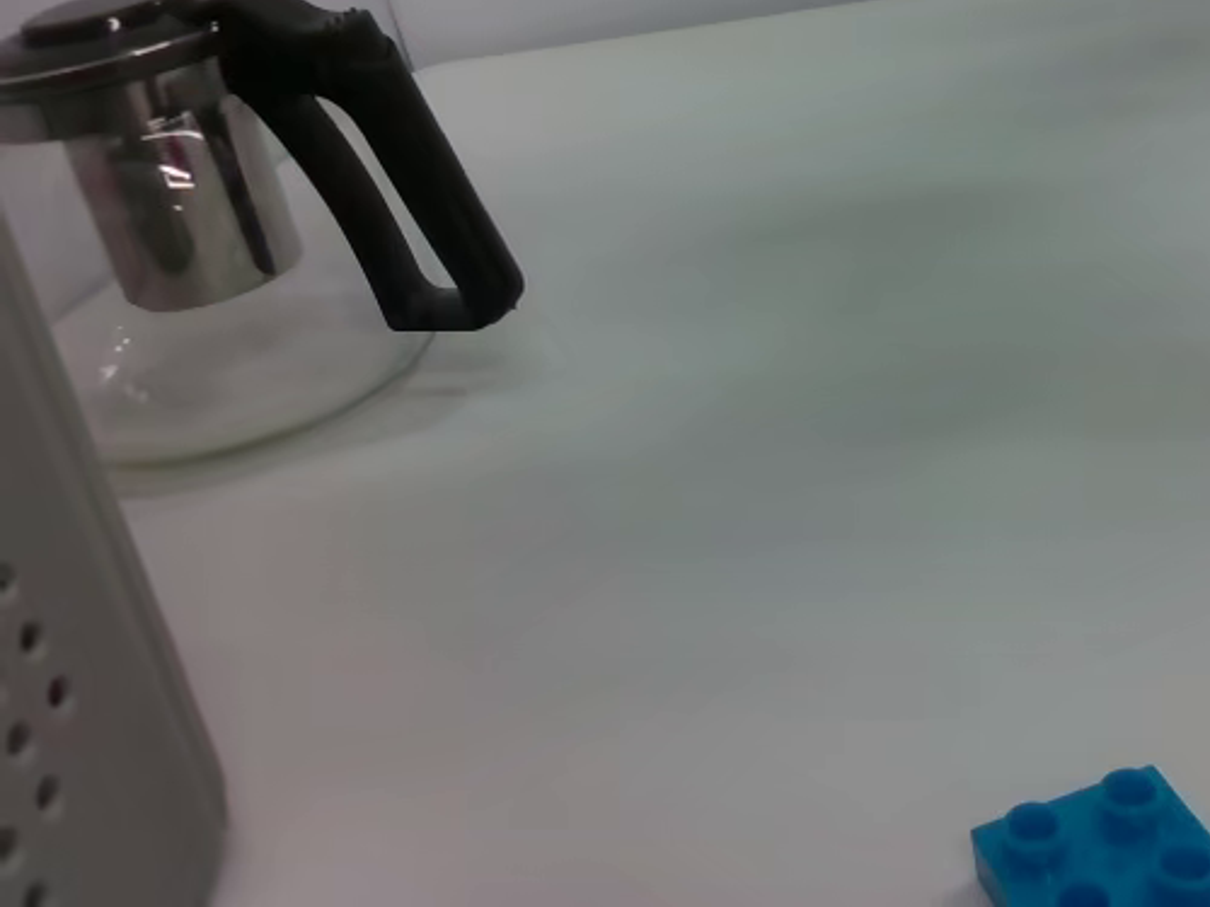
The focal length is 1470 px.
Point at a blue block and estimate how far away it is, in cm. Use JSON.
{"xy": [1116, 845], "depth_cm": 21.6}
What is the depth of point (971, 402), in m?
0.365
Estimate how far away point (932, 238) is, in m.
0.463
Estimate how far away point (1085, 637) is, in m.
0.277
